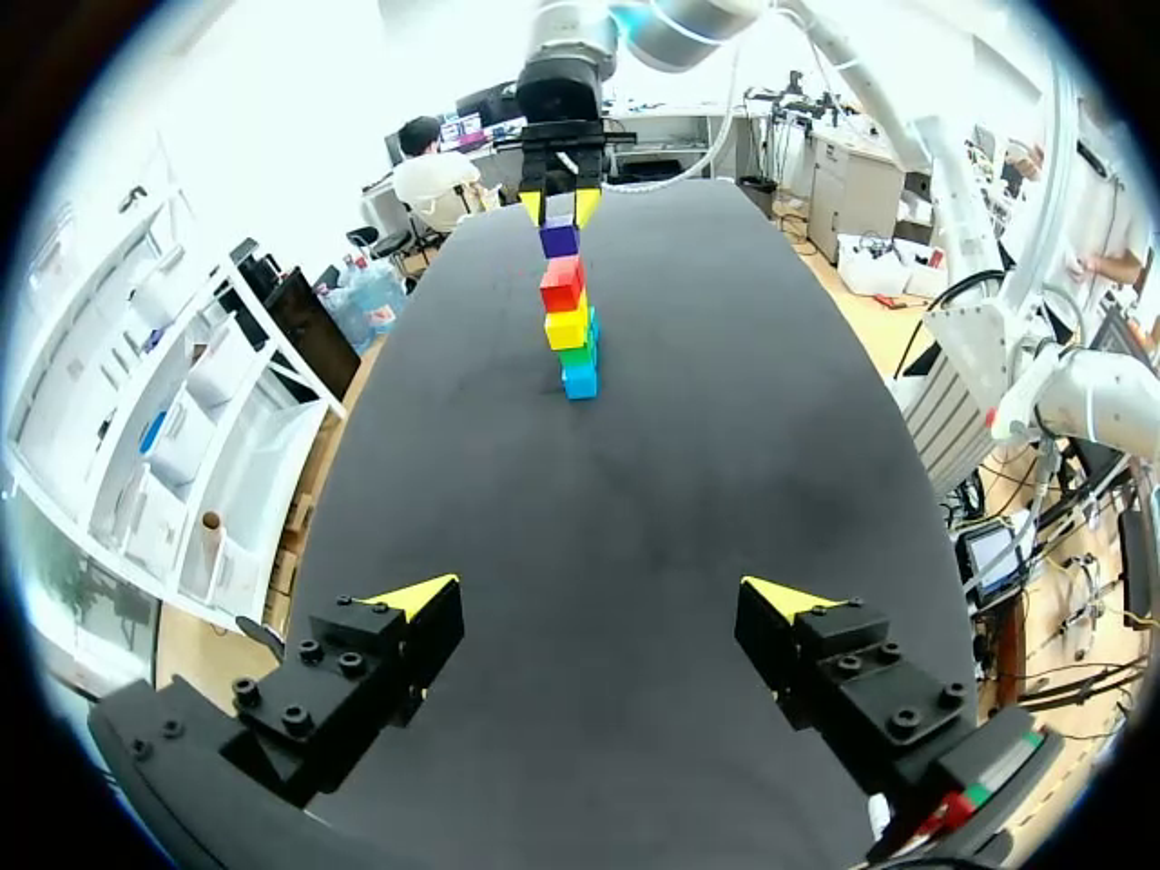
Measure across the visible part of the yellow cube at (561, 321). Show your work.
True size ≈ 4.3 cm
Opposite edges: (544, 324), (589, 318)
Size in the image = sqrt((589 - 544)^2 + (324 - 318)^2) = 45 px
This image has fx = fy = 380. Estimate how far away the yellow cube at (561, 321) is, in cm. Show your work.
Distance = focal length * true size / size in the image = 380 * 4.3 / 45 = 36.3 cm
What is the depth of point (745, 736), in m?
0.198
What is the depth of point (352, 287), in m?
1.722
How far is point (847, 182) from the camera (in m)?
1.270
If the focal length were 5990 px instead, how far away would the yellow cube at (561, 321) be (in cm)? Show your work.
Distance = focal length * true size / size in the image = 5990 * 4.3 / 45 = 572.4 cm
